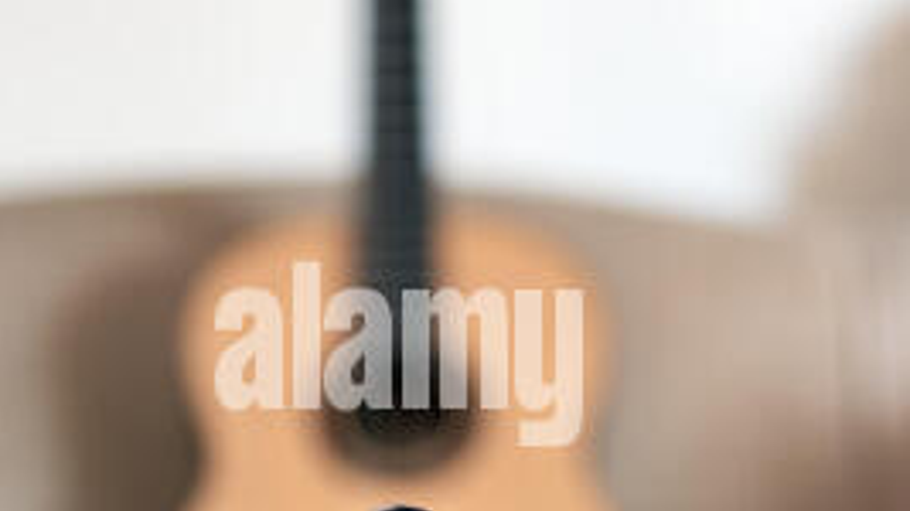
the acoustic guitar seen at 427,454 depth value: 61.4 inches.
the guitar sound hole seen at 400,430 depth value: 61.0 inches.
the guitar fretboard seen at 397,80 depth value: 64.0 inches.
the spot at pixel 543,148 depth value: 79.5 inches.
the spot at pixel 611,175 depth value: 79.0 inches.
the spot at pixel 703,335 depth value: 68.9 inches.
